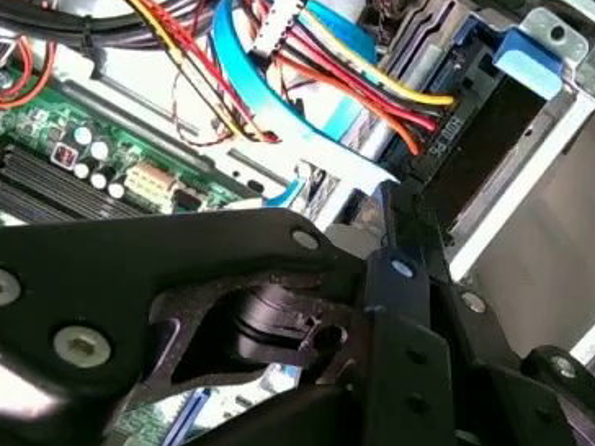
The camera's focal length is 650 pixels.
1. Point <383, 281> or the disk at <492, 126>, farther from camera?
The disk at <492, 126>
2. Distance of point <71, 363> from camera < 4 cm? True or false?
False
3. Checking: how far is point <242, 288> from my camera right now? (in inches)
Roughly 4.1 in
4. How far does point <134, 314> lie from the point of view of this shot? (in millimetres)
Roughly 79 mm
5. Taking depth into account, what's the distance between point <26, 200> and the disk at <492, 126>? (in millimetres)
Roughly 248 mm
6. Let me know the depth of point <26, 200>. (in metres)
Roughly 0.332 m
